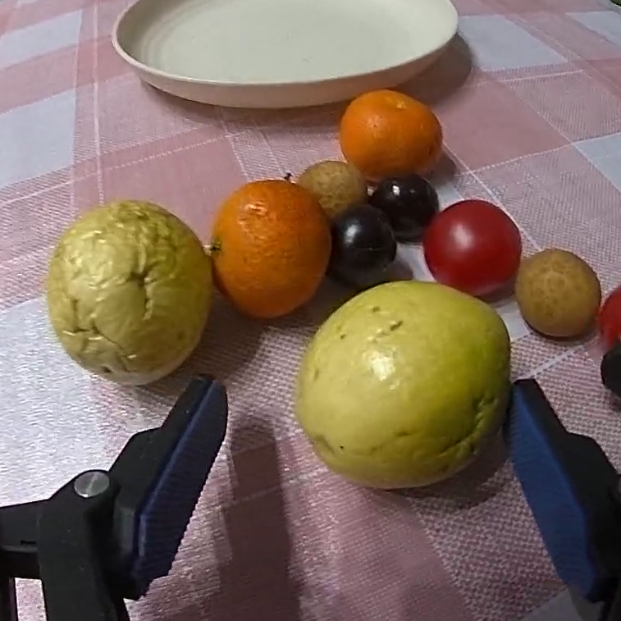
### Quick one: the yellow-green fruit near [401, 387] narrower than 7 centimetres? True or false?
True

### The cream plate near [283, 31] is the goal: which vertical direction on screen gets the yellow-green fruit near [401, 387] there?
up

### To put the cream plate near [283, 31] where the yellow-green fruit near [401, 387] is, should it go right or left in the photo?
right

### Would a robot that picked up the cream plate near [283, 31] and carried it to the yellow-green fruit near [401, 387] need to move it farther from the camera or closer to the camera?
closer

